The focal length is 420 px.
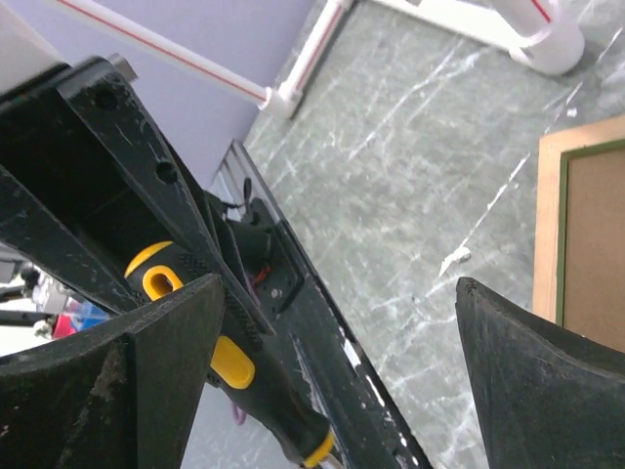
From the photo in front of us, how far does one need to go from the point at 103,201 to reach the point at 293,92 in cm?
45.2

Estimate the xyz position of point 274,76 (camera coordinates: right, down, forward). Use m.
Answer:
(-0.063, -0.272, 0.737)

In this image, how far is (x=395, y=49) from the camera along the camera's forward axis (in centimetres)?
45.9

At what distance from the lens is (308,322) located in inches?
18.24

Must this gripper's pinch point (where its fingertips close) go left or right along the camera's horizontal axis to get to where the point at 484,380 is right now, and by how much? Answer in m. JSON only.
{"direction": "right", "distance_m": 0.039}

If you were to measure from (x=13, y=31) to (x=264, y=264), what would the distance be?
407mm

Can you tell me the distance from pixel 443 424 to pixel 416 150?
0.24m

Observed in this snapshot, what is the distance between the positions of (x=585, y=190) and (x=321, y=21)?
1.447 ft

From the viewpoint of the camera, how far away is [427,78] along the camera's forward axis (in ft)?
1.33

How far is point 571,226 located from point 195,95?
62.7cm

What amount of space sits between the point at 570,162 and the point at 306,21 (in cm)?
55.6

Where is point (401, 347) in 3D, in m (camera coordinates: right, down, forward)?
(0.075, 0.094, 0.349)

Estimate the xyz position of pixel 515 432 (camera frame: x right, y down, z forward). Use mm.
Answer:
(45, 44, 91)

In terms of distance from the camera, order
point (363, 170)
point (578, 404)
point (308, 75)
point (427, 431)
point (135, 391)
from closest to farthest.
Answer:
1. point (578, 404)
2. point (135, 391)
3. point (427, 431)
4. point (363, 170)
5. point (308, 75)

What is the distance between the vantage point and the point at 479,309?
11.8cm

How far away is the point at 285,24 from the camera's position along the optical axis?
0.69m

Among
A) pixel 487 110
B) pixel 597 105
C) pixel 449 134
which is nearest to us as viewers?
pixel 597 105

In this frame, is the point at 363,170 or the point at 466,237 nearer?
the point at 466,237

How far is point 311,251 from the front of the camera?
49.5cm

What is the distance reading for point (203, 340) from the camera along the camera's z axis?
0.449ft

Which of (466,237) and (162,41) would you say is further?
(162,41)

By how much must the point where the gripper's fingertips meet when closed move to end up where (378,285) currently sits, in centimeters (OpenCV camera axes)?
(5.3, 3.0, 24.1)

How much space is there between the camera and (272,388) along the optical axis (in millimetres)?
160

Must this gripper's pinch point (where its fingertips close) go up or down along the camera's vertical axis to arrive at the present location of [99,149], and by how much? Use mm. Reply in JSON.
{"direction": "up", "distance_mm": 52}

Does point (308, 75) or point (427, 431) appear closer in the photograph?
point (427, 431)

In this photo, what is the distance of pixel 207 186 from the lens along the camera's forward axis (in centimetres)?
82.1

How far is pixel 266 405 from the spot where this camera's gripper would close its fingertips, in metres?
0.05
